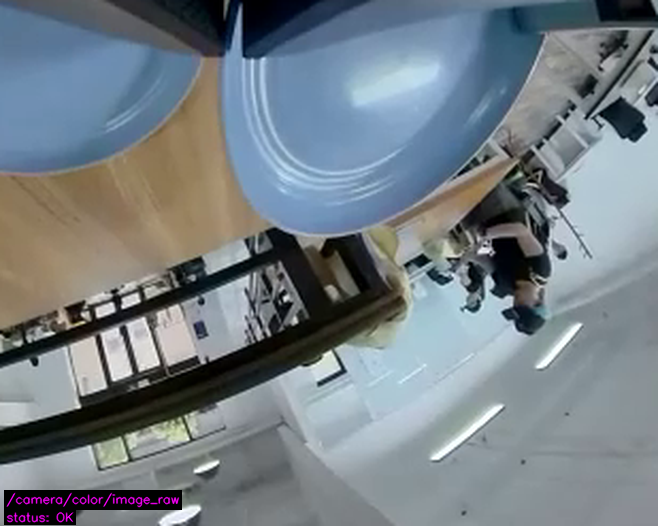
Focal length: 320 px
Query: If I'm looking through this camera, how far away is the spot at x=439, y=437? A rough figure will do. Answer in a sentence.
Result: The distance from the camera to the spot at x=439, y=437 comes out to 4.7 m.
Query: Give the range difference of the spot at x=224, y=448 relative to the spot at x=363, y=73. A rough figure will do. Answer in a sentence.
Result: Along the optical axis, the spot at x=224, y=448 is offset behind the spot at x=363, y=73 by 5.6 m.
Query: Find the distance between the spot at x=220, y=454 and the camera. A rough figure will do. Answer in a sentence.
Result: The camera sees the spot at x=220, y=454 at a depth of 5.6 m.
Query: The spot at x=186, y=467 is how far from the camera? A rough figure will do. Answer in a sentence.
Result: Measured from the camera, the spot at x=186, y=467 is 5.4 m away.
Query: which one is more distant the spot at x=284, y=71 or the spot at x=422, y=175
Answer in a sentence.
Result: For the spot at x=284, y=71 versus the spot at x=422, y=175, the deeper object is the spot at x=422, y=175.
